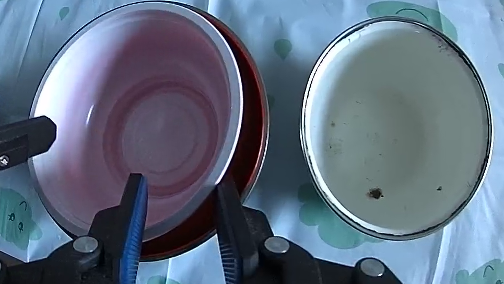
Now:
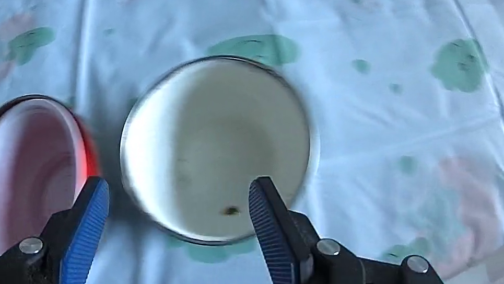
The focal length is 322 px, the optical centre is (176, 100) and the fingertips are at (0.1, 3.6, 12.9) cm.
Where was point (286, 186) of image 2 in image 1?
[451, 182]
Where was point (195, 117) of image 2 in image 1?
[360, 80]
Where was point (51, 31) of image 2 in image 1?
out of view
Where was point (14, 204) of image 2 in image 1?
[93, 133]
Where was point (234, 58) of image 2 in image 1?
[428, 28]
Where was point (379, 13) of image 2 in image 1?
out of view
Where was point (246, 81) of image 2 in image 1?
[431, 56]
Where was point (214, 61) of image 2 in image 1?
[406, 25]
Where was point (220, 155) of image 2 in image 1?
[376, 130]
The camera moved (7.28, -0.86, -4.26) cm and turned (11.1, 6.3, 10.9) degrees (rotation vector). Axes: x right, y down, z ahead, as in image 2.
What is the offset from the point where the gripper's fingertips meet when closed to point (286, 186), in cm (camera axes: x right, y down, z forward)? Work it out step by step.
In image 1: (451, 182)
Lens distortion: too large to triangulate
Depth by eye ≈ 16.4 cm
Right of the camera ≈ 6.0 cm
Down from the camera ≈ 4.7 cm
Offset = (right, down, depth) - fingertips = (6.0, 4.7, 16.4) - (0.1, 3.6, 12.9) = (5.9, 1.1, 3.5) cm
Between the fingers? no
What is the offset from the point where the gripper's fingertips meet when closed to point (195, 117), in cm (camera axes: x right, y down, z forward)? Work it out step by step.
In image 1: (360, 80)
Lens distortion: too large to triangulate
Depth by eye ≈ 21.6 cm
Right of the camera = (x - centre x) × depth / focal length = (195 - 176) × 21.6 / 322 = 1.3 cm
Down from the camera = (y - centre y) × depth / focal length = (117 - 100) × 21.6 / 322 = 1.1 cm
Offset = (right, down, depth) - fingertips = (1.3, 1.1, 21.6) - (0.1, 3.6, 12.9) = (1.2, -2.5, 8.7) cm
Between the fingers? no
